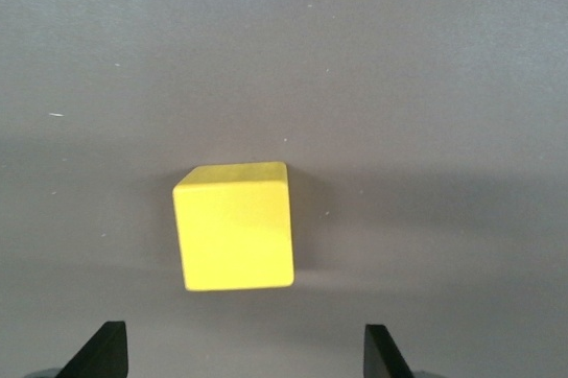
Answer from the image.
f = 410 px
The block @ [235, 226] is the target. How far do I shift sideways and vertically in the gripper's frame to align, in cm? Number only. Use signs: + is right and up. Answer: (-0.6, 4.2)
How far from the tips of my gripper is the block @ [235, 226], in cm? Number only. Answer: 4.5
